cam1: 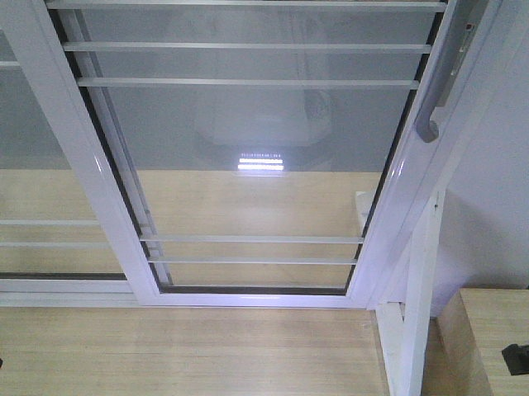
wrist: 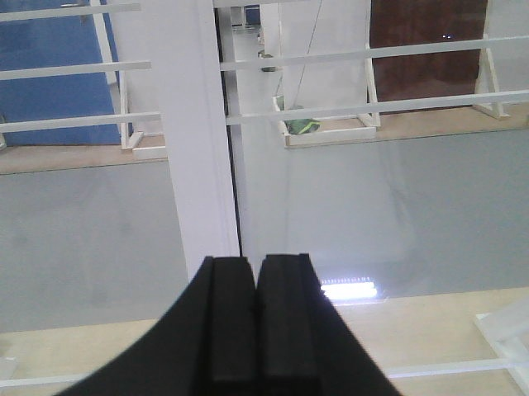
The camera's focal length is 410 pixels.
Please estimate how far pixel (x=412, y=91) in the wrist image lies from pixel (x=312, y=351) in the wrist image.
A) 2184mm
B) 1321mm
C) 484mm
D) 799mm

C) 484mm

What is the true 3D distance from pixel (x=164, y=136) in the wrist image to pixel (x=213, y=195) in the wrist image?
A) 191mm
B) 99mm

B) 99mm

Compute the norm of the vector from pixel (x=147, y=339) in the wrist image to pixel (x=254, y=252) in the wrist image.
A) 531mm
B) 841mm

A) 531mm

